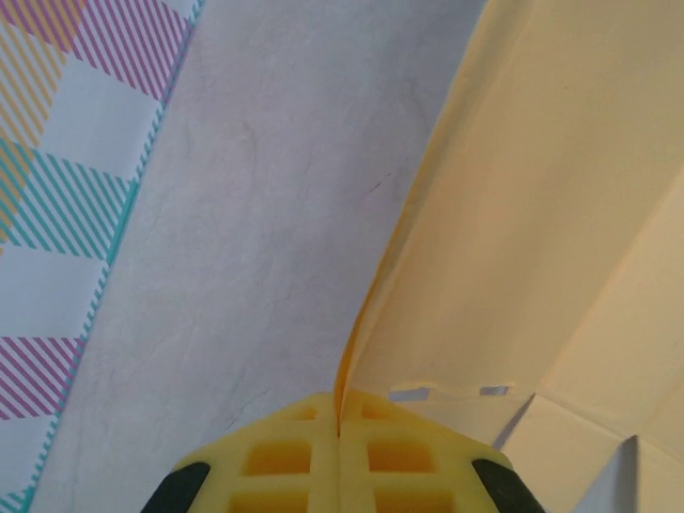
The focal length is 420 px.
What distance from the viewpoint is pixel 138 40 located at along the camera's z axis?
39.6 cm

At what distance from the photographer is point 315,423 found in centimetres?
7.6

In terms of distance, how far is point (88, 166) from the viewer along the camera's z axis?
39.6 centimetres

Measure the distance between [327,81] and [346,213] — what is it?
0.10m

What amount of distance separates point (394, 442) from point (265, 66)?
326 mm

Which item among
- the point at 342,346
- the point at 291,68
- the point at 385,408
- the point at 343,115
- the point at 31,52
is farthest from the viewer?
the point at 31,52

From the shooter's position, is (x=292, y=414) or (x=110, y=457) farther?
(x=110, y=457)

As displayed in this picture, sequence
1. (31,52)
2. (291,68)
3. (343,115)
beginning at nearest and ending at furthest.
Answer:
1. (343,115)
2. (291,68)
3. (31,52)

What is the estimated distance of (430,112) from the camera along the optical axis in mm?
245

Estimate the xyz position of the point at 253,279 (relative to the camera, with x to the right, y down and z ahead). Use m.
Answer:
(-0.059, 0.015, 0.301)

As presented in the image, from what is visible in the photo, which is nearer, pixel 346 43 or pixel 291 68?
pixel 346 43

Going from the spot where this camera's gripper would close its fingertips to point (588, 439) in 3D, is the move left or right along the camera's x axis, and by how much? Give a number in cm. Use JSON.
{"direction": "right", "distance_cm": 7.0}

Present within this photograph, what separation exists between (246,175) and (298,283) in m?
0.10

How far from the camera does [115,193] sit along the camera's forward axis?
42.4cm

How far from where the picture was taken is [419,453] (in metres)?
0.07

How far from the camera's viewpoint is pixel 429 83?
9.78 inches

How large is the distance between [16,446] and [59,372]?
8.3 cm

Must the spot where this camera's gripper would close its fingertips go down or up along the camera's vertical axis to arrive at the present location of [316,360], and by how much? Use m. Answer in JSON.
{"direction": "down", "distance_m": 0.028}

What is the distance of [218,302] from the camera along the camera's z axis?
0.32 m

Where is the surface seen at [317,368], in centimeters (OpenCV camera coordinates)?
(-1.1, 6.8, 25.8)

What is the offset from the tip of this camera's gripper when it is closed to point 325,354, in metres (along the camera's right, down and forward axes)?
(-0.007, 0.024, 0.164)

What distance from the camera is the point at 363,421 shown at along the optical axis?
3.01 inches

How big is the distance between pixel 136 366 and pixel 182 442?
0.09m

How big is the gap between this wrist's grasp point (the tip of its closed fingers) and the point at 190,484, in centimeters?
4.1

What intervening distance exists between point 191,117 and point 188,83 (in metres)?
0.04

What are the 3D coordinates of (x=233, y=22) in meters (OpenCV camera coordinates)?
(-0.090, -0.207, 0.366)

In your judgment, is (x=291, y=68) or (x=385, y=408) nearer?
(x=385, y=408)
